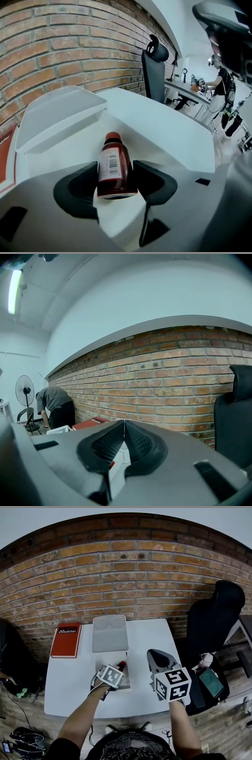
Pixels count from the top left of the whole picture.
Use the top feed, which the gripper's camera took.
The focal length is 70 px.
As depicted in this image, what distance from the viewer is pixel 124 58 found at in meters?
0.403

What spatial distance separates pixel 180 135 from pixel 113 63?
48.8 cm

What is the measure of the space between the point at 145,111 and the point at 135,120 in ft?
0.253

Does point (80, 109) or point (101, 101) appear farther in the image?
point (101, 101)

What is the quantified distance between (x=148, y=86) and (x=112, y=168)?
490 millimetres

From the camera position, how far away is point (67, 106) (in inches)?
5.01

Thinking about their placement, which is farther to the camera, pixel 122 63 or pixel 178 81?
pixel 178 81

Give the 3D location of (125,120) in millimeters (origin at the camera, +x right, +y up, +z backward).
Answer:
(0, 17, -240)

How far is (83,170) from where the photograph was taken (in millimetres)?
59

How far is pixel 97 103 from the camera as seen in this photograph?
13.5cm

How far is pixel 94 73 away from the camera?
0.319 m

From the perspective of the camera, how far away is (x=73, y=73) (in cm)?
24.2

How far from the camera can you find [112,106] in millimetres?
300

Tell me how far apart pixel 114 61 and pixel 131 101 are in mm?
291

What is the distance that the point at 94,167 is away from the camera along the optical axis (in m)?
0.075

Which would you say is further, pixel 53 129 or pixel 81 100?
pixel 81 100

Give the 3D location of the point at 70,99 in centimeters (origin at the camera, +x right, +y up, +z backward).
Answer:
(-13.6, 6.7, -14.9)
